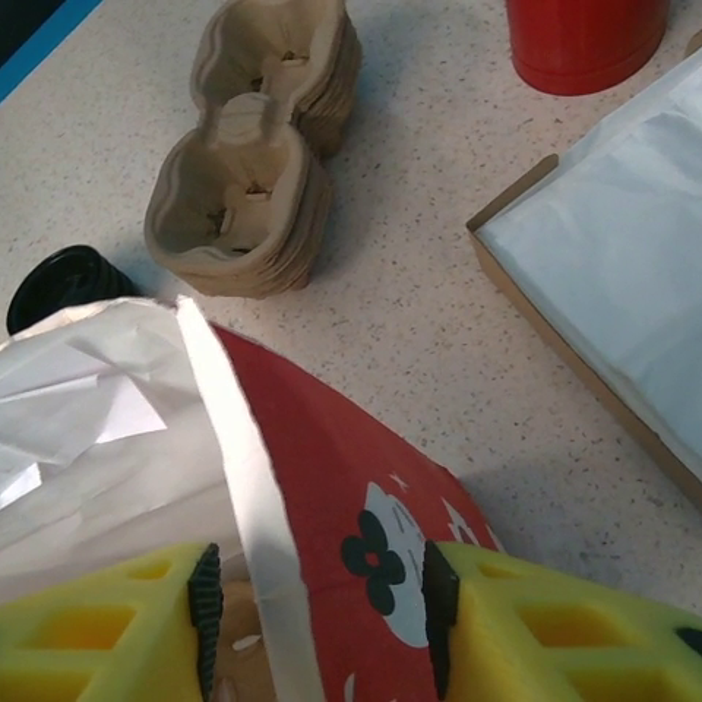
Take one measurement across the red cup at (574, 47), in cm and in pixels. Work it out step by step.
Physical size ≈ 8.4 cm
Opposite edges: (512, 47), (657, 47)
Size in the image = 657 − 512 = 145 px
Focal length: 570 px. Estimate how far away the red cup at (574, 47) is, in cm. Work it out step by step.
Depth = focal length × physical size / size in the image = 570 × 8.4 / 145 = 33.0 cm
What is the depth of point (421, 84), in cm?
41.6
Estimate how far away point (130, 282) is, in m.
0.456
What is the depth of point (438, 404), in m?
0.342
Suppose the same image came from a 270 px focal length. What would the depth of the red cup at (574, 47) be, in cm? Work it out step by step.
Depth = focal length × physical size / size in the image = 270 × 8.4 / 145 = 15.6 cm
